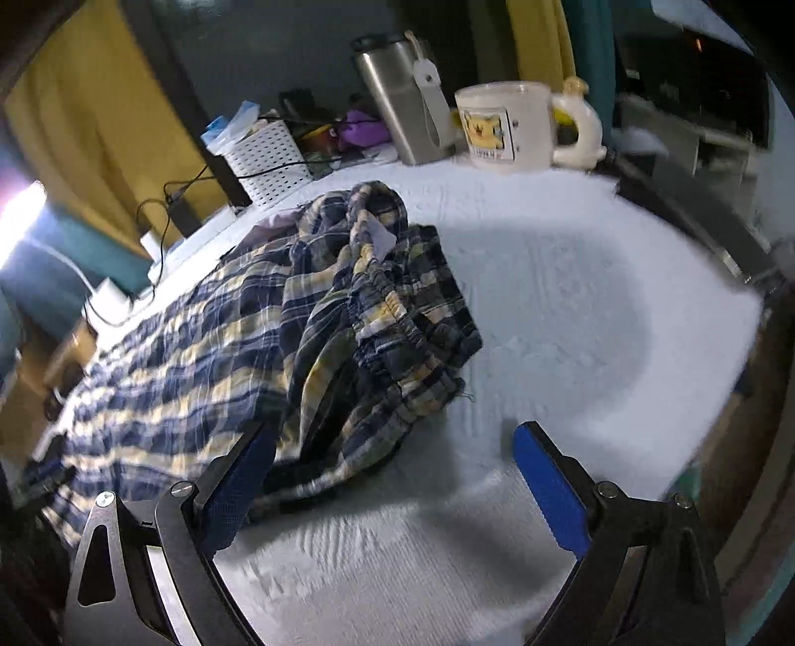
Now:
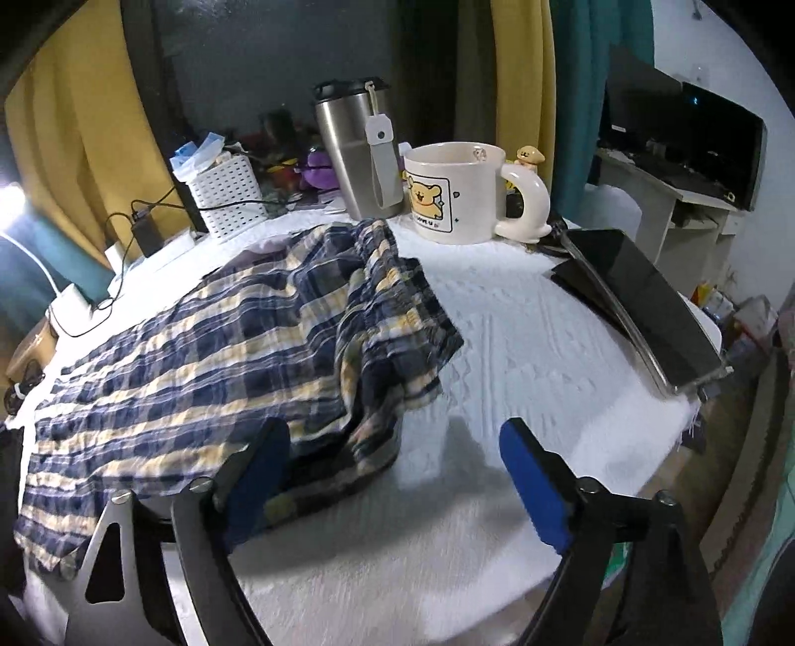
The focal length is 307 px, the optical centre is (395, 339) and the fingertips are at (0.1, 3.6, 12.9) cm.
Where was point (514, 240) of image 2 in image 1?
[572, 166]
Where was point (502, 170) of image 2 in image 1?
[553, 101]
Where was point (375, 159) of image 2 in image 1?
[426, 100]
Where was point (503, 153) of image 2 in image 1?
[548, 88]
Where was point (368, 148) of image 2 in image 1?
[417, 91]
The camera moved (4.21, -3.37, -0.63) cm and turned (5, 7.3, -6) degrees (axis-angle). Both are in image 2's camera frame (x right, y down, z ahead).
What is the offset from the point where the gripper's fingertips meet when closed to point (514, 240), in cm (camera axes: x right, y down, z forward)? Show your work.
Match in image 1: (572, 166)
Lens distortion: too large to triangulate
Depth ~ 25.7 cm
Right of the camera ~ 11.0 cm
Down from the camera ~ -9.1 cm
From the fingertips = (right, down, depth) - fingertips = (11.0, -9.1, 25.7) - (0.1, 3.6, 12.9) = (10.9, -12.7, 12.8) cm
Is that point where the fingertips would close? no
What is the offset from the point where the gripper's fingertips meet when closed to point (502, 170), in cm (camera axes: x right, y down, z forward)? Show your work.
Match in image 1: (553, 101)
Lens distortion: too large to triangulate
Depth ~ 22.1 cm
Right of the camera ~ 9.1 cm
Down from the camera ~ -14.5 cm
From the fingertips = (right, down, depth) - fingertips = (9.1, -14.5, 22.1) - (0.1, 3.6, 12.9) = (9.0, -18.1, 9.2) cm
Is that point where the fingertips would close? no
